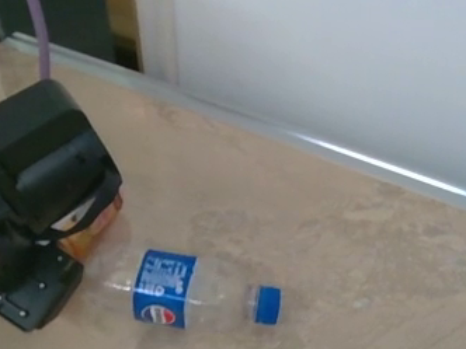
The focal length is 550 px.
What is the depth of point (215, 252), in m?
0.518
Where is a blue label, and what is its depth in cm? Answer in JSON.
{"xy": [166, 289], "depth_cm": 42.9}
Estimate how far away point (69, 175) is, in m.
0.300
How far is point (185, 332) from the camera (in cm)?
46.0
